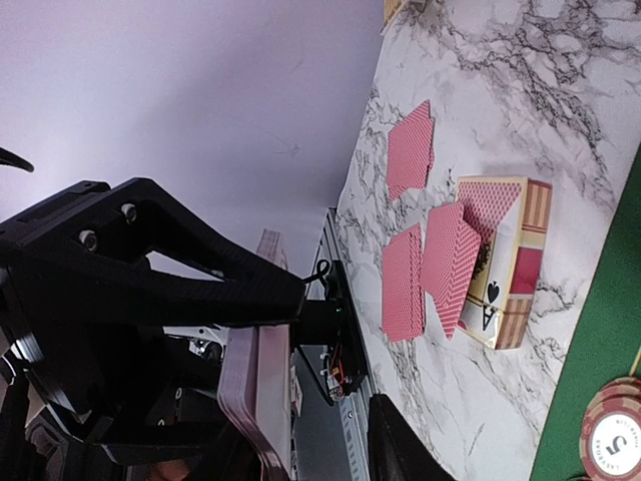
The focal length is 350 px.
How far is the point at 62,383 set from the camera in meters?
0.088

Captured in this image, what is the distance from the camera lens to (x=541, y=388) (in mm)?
138

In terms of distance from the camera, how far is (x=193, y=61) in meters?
0.432

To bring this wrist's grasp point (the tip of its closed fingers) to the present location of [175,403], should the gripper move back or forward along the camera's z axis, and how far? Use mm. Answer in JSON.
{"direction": "forward", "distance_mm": 51}

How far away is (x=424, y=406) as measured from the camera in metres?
0.244

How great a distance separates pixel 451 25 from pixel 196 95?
14.50 inches

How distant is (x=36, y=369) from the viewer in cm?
8.7

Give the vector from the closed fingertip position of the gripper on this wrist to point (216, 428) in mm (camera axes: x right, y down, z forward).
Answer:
(-38, 21, 21)

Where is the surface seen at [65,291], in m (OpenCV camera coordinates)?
(-0.063, 0.014, 0.072)

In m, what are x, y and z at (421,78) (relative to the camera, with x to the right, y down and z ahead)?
(0.106, -0.155, 0.301)

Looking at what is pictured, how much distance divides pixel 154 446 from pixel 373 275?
31.5 cm

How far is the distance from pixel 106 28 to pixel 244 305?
0.513 metres

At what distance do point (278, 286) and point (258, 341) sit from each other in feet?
0.055

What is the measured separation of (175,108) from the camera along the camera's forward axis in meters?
0.474

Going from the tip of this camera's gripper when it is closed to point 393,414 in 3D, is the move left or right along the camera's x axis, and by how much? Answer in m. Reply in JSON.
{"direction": "right", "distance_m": 0.019}

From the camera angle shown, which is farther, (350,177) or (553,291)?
(350,177)

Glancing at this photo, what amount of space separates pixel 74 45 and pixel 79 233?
50.4cm

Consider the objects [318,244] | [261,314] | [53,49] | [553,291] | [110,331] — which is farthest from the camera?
[318,244]

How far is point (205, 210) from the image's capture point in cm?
59.9

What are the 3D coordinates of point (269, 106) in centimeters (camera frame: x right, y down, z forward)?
(-6.4, -19.8, 49.1)

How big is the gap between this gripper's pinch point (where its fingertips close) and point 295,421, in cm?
72.6

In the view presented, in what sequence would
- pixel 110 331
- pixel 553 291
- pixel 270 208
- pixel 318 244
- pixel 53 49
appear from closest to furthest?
pixel 110 331 < pixel 553 291 < pixel 53 49 < pixel 270 208 < pixel 318 244

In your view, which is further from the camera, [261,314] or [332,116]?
[332,116]

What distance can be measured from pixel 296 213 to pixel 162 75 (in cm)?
33.3

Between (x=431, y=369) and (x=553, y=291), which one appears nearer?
(x=553, y=291)

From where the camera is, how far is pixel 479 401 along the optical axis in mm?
184

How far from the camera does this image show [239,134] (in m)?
0.516
